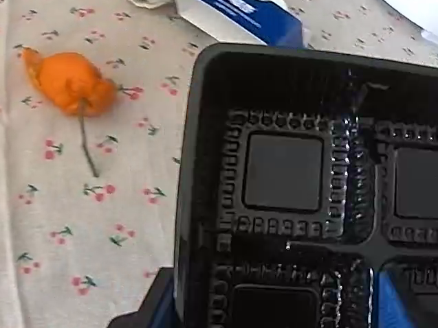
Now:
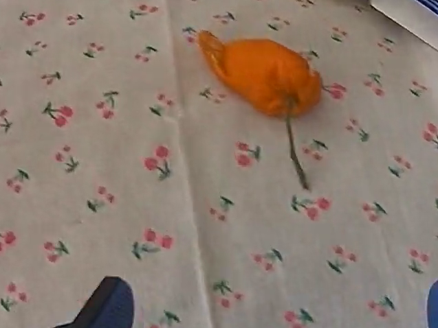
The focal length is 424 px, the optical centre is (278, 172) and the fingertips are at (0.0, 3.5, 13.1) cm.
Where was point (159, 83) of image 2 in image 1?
out of view
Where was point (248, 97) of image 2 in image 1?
[57, 103]
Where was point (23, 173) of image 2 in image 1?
out of view
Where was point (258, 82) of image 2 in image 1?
[61, 90]
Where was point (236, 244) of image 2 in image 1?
[38, 223]
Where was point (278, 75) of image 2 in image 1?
[73, 84]
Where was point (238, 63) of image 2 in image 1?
[48, 75]
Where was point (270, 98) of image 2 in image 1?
[69, 103]
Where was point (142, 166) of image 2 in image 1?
out of view
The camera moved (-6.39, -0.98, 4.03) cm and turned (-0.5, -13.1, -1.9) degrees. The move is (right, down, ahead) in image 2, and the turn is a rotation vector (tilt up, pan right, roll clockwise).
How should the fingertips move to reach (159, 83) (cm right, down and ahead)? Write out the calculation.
In image 1: out of view, so can't triangulate
Depth by eye ≈ 22.0 cm
Right of the camera ≈ -6.5 cm
Down from the camera ≈ -4.8 cm
Offset = (right, down, depth) - fingertips = (-6.5, -4.8, 22.0) - (0.0, 3.5, 13.1) = (-6.5, -8.3, 8.9) cm
Is that point where the fingertips would close? no
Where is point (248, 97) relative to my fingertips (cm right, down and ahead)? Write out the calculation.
In image 1: (57, 103)
Lens distortion: too large to triangulate
Depth by eye ≈ 21.5 cm
Right of the camera = (x - centre x) · depth / focal length = (248 - 278) · 21.5 / 424 = -1.5 cm
Down from the camera = (y - centre y) · depth / focal length = (97 - 172) · 21.5 / 424 = -3.8 cm
Offset = (right, down, depth) - fingertips = (-1.5, -3.8, 21.5) - (0.0, 3.5, 13.1) = (-1.5, -7.3, 8.4) cm
Is that point where the fingertips would close? no
